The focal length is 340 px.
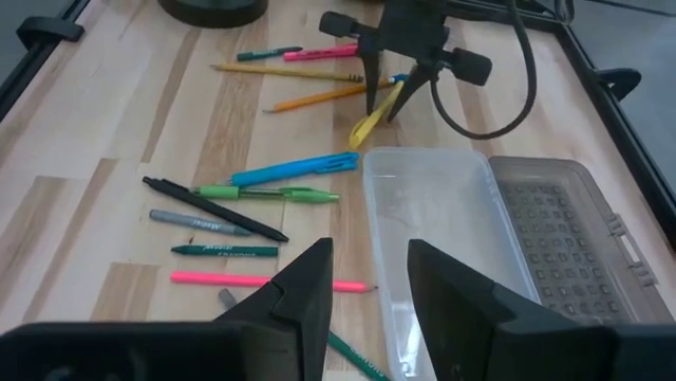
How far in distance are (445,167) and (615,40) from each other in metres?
3.056

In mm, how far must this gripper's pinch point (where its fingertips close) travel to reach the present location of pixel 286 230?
219

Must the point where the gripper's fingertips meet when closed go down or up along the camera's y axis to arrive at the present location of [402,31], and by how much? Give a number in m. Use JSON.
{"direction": "up", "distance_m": 0.177}

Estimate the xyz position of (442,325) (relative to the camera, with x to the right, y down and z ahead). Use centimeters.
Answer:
(2.4, 3.1, 8.0)

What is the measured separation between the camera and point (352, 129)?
39.9cm

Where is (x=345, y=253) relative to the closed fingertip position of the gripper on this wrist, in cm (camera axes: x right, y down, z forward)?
(-0.4, 3.7, 20.8)

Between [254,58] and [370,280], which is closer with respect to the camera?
[370,280]

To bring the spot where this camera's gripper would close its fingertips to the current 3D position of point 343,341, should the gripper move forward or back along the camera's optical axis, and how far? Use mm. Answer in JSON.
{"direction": "forward", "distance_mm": 168}

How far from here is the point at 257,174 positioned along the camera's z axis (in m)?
0.332

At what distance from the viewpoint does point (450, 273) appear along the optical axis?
0.080 metres

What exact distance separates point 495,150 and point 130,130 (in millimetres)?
415

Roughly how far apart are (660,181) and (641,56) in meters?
2.840

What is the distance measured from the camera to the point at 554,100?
1.666 ft

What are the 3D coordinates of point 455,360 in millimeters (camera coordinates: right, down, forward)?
(25, 36, 74)

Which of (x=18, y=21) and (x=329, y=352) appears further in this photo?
(x=18, y=21)

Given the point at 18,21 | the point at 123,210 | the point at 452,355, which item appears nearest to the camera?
the point at 452,355

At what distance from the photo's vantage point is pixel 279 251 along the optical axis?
0.307 meters

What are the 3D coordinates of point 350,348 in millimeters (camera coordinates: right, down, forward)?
(9, 123, 273)

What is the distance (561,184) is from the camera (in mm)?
406

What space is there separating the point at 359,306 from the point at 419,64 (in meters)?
0.258

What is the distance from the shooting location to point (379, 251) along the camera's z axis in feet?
1.022

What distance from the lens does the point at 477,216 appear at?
0.352m

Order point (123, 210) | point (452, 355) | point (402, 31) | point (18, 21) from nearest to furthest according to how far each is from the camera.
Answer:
1. point (452, 355)
2. point (123, 210)
3. point (402, 31)
4. point (18, 21)

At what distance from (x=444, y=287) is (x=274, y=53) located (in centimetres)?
43.0

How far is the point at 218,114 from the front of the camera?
37.8 centimetres

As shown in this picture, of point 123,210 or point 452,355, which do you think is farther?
point 123,210

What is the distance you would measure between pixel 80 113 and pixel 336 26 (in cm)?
27.6
